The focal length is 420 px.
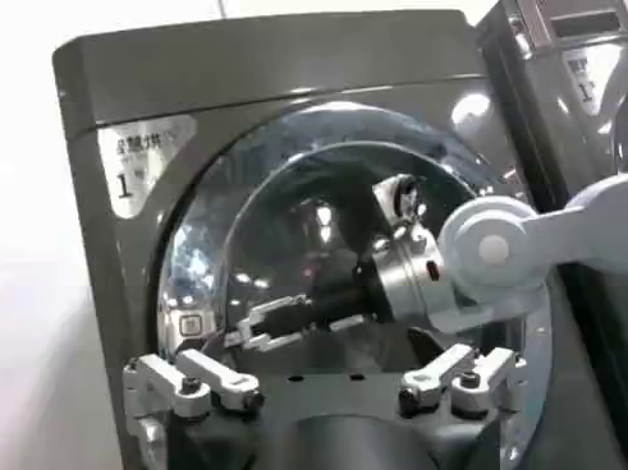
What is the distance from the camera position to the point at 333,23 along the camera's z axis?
664 mm

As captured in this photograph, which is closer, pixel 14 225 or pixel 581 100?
pixel 581 100

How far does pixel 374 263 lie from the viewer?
365 millimetres

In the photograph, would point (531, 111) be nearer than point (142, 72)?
No

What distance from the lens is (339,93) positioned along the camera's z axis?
0.631 m

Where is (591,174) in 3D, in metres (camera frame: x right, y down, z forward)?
(0.477, -0.104, 0.736)

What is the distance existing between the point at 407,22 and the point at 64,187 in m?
1.017

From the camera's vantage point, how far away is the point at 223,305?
1.599ft

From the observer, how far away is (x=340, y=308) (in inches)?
14.62

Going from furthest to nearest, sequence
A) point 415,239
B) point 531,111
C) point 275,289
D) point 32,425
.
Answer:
point 32,425 > point 531,111 > point 275,289 > point 415,239

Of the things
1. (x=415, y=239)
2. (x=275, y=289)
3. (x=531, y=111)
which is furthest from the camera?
(x=531, y=111)

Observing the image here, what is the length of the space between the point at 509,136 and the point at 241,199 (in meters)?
0.487

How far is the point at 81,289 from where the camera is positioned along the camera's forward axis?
1138 mm

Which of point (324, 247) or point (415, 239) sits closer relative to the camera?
point (415, 239)

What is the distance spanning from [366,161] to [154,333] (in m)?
0.349

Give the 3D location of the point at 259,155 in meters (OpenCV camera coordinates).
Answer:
(-0.069, -0.100, 0.531)

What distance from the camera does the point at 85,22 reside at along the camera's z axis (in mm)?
1316

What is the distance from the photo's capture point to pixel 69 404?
1.061 m

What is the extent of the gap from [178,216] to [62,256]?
83.3 cm

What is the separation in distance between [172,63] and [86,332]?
854mm

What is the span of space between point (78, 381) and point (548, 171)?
118.9 centimetres

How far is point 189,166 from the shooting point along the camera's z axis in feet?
1.744

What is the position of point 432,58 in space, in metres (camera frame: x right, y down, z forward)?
(0.200, -0.298, 0.718)
